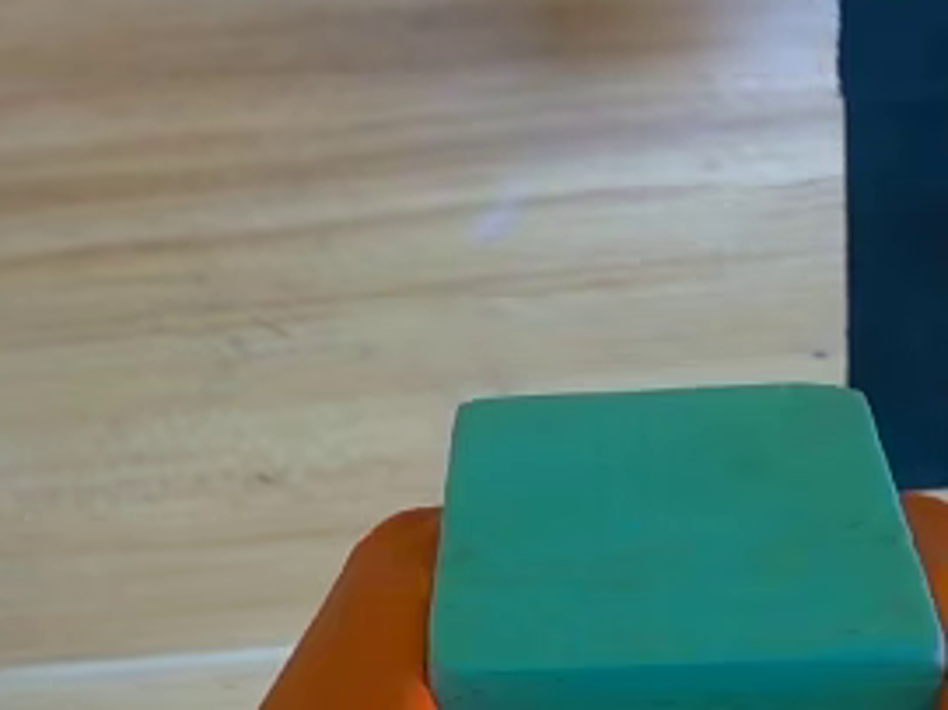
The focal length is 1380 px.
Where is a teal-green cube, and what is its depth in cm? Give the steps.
Pixel: (680, 620)
Endpoints: (430, 662), (937, 639)
Span in the image = sqrt((937 - 430)**2 + (662 - 639)**2) = 508 px
Actual span ~ 3.9 cm
Distance from the camera = focal length * actual span / span in the image = 1380 * 3.9 / 508 = 10.6 cm
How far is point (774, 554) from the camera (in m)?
0.12
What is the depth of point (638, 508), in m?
0.12
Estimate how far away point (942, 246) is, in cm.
24.2
